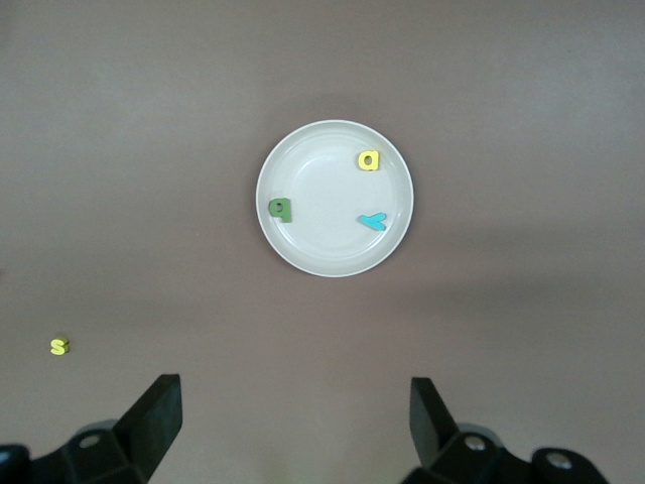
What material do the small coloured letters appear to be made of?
The letters appear to be made of plastic or foam.
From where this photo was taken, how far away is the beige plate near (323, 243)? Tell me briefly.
Roughly 52.3 cm from the viewpoint.
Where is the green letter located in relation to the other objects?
The green letter is on the round white plate.
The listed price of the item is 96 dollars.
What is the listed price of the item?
96 dollars
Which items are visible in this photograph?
A white plate, two yellow letters, a green letter, a blue letter and two black gripper parts are visible.
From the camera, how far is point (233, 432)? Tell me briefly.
Roughly 60.2 cm from the viewpoint.
